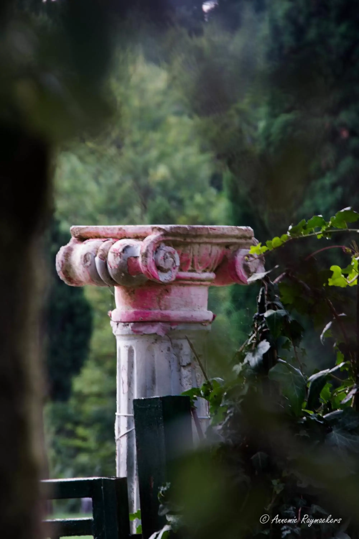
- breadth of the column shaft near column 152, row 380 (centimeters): 23
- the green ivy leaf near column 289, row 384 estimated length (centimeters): 9
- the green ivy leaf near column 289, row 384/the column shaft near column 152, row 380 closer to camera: green ivy leaf
